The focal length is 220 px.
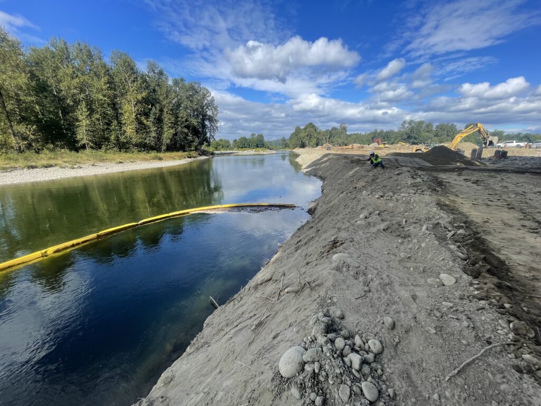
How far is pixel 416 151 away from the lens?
41688 millimetres

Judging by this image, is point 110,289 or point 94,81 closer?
point 110,289

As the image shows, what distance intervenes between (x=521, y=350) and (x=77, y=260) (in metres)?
13.6

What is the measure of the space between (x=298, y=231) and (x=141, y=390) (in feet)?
27.2

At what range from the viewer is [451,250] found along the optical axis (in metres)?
4.86

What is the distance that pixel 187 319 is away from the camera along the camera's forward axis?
671 centimetres

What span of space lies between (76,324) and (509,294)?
33.3ft

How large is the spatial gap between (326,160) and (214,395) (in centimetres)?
4029

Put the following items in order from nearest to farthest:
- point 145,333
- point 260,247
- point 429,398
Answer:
point 429,398 < point 145,333 < point 260,247

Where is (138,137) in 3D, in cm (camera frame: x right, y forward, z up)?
(-2983, 5091, 1488)

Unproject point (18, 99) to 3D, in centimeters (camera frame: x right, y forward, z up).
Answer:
(-3834, 3419, 1570)

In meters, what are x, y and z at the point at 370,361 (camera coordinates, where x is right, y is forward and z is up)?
(1.14, 2.57, -1.81)

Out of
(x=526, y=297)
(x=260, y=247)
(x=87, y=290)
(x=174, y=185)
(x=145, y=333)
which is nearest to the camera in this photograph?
(x=526, y=297)

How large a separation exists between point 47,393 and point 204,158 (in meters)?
68.4

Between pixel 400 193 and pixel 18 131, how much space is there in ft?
171

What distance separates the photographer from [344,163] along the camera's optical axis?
27766mm

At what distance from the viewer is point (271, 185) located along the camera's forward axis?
28.0 metres

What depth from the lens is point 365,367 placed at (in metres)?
2.48

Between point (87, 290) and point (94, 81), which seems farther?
point (94, 81)

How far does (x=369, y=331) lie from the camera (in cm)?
304

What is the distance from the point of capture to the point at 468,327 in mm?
3016

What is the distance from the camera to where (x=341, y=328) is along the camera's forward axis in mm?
3039

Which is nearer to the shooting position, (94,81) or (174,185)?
(174,185)
